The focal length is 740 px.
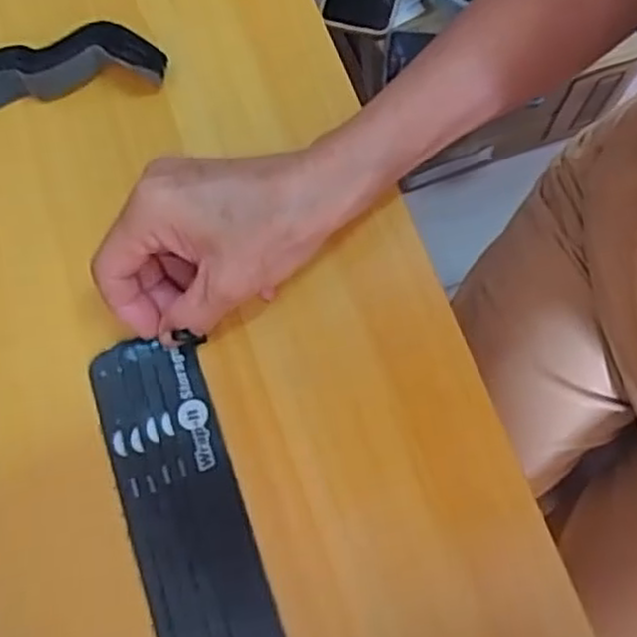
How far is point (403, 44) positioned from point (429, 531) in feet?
1.79

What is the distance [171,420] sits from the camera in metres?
0.35

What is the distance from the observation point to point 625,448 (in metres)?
0.48

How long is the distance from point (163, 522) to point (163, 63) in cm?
22.6

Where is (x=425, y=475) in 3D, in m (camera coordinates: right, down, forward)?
(0.049, 0.068, 0.349)

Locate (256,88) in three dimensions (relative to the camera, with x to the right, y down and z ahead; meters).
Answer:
(-0.033, -0.124, 0.384)

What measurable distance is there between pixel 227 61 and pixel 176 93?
0.105ft

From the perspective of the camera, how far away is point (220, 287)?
0.32m

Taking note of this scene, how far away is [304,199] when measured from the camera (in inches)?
12.00

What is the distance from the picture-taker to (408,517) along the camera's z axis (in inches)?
13.63

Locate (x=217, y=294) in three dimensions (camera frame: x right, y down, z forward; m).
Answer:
(-0.042, -0.012, 0.320)

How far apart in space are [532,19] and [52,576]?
0.33m

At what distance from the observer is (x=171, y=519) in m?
0.34

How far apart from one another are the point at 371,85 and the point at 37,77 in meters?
0.59

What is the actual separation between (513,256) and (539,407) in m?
0.09

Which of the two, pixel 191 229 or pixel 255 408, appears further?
pixel 255 408

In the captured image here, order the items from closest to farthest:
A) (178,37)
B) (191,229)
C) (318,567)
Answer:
(191,229)
(318,567)
(178,37)

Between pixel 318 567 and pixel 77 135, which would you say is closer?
pixel 318 567

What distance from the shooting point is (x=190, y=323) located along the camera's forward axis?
33.4 centimetres

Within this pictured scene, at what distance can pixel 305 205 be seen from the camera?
0.30 metres

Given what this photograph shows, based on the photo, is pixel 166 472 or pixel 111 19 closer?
pixel 166 472

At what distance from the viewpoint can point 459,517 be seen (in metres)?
0.34

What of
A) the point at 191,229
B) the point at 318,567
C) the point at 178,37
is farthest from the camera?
the point at 178,37
